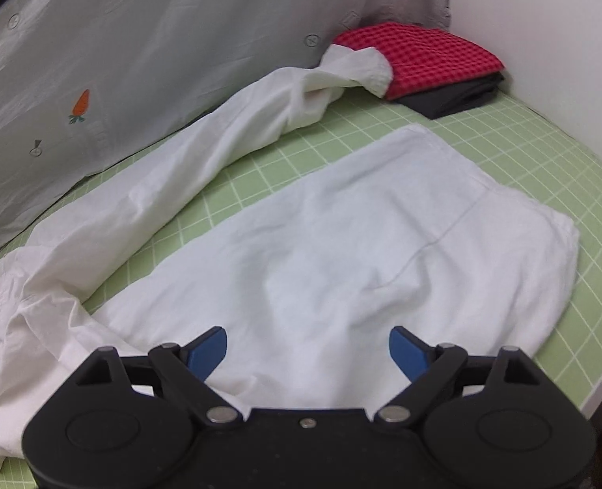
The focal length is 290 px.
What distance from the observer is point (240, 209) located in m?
0.321

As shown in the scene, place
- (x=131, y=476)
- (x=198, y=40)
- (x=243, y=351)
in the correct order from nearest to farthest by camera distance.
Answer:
(x=131, y=476)
(x=243, y=351)
(x=198, y=40)

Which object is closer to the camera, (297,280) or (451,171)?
(297,280)

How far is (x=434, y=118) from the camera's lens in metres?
0.395

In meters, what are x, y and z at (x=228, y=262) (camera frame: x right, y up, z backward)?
(-0.066, -0.016, -0.260)

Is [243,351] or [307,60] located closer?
[243,351]

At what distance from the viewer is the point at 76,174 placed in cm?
45.4

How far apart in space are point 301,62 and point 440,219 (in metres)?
0.425

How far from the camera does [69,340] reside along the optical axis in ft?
0.719

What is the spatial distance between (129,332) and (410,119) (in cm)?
47.2

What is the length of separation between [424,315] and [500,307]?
71 millimetres

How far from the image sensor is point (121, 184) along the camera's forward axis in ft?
1.408

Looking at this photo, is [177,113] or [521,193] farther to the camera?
[177,113]

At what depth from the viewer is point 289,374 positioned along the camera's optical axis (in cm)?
19.6

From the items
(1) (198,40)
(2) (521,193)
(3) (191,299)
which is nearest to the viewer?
(3) (191,299)

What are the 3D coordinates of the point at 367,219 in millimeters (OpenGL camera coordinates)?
(65, 24, -282)

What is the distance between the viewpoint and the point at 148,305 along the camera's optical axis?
246 millimetres

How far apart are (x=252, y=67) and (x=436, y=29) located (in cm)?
41.4

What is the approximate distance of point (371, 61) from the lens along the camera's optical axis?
0.402 m

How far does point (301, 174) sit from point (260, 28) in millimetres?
301

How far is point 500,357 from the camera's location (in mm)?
70

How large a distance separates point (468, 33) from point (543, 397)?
0.677 m

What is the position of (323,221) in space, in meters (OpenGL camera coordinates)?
(0.022, 0.023, -0.286)
